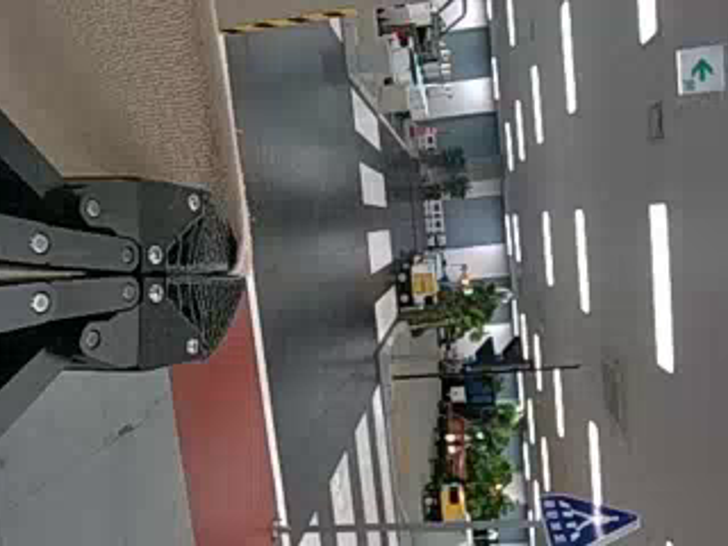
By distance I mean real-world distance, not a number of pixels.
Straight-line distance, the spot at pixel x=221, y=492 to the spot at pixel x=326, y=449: 172 cm.
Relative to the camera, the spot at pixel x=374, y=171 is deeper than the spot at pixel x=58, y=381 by 589 cm.
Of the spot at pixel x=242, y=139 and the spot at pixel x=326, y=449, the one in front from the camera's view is the spot at pixel x=242, y=139.
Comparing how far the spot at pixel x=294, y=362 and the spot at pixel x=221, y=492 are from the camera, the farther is the spot at pixel x=294, y=362.
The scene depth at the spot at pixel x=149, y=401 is 195 cm.
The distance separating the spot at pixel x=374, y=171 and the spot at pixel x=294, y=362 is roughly 449 cm.
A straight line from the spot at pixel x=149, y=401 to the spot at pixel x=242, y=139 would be 168 cm long.
